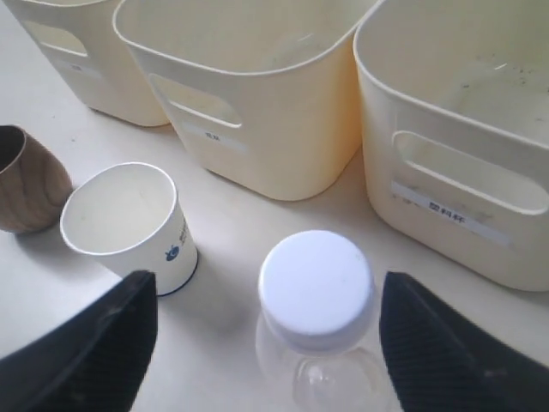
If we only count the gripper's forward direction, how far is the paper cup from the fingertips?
196 mm
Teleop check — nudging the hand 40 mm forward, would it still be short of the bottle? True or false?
False
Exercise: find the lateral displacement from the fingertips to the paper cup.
Left by 107 mm
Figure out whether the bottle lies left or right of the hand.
Right
